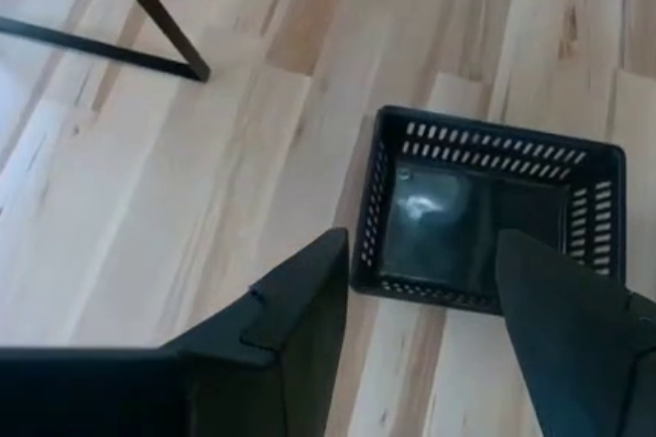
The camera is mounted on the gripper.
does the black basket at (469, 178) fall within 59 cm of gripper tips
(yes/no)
yes
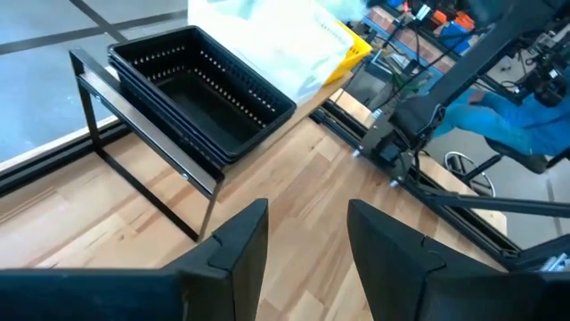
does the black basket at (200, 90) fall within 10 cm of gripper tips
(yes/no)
no
